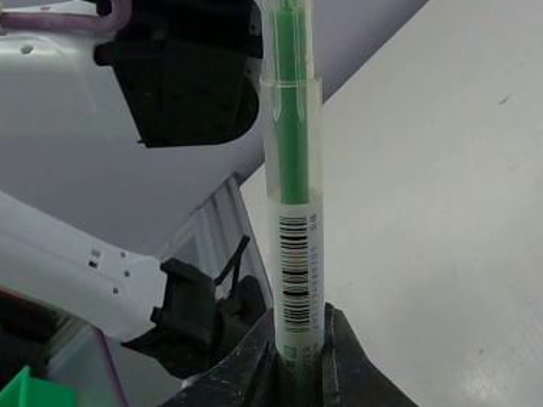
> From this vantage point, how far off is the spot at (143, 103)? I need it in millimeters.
Looks like 281 millimeters.
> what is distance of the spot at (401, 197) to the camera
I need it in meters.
Looks like 0.551 meters.
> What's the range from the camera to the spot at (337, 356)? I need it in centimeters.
Somewhere near 10.1 centimeters.
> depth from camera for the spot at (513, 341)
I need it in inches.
It's about 15.5 inches away.
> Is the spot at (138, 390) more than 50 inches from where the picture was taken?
nope
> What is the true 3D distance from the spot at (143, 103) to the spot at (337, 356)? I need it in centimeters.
Estimated: 20.8 centimeters.
